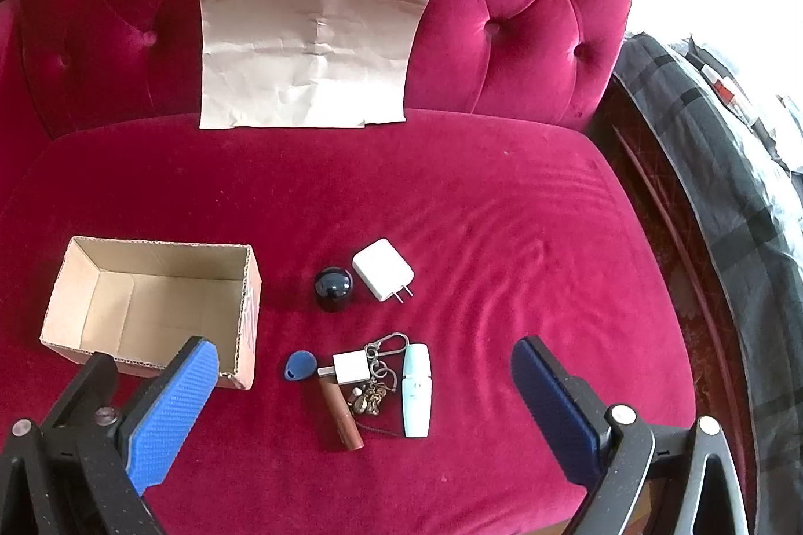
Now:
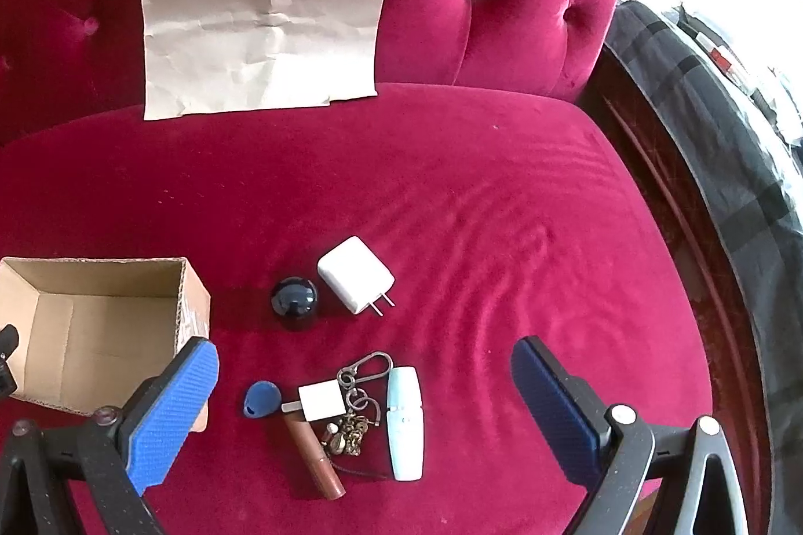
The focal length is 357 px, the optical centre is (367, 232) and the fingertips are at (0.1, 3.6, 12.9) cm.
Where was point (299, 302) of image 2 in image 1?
[337, 288]
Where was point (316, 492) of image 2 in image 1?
[340, 444]
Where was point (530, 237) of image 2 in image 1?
[529, 248]
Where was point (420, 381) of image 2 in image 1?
[430, 356]
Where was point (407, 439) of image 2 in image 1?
[417, 402]
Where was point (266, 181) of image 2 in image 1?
[311, 191]
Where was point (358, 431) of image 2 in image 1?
[378, 395]
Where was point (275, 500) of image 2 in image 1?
[304, 452]
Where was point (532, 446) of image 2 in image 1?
[521, 423]
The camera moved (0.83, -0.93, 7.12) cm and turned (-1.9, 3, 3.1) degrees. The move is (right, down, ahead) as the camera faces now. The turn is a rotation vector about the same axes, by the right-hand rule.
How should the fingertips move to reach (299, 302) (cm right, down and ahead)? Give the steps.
Match in image 1: (337, 288)
Lens distortion: small
Corrected for the turn = (337, 288) rotated by (1.9, -3, -3.1) degrees = (321, 278)
Shift in y = 278 - 302 = -24 px
Pixels from centre = 278 - 232 = 46 px
Depth = (focal length * move down - pixels from centre * move ahead) / shift = (357 * (-0.93) - 46 * 7.12) / (-24) = (-332.01 - 327.52) / (-24) = -659.53 / (-24) = 27.5 cm
Right of the camera: about -5.4 cm
Down from the camera: about 5.5 cm
From the fingertips = (right, down, depth) - fingertips = (-5.4, 5.5, 27.5) - (0.1, 3.6, 12.9) = (-5.5, 1.9, 14.6) cm
Is that point where the fingertips would close? no
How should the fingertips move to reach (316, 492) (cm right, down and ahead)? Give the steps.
Match in image 1: (340, 444)
Lens distortion: too large to triangulate
Estimated depth: about 21.4 cm
Right of the camera: about -3.9 cm
Down from the camera: about 19.6 cm
From the fingertips = (right, down, depth) - fingertips = (-3.9, 19.6, 21.4) - (0.1, 3.6, 12.9) = (-4.0, 16.0, 8.5) cm
Is that point where the fingertips would close? no
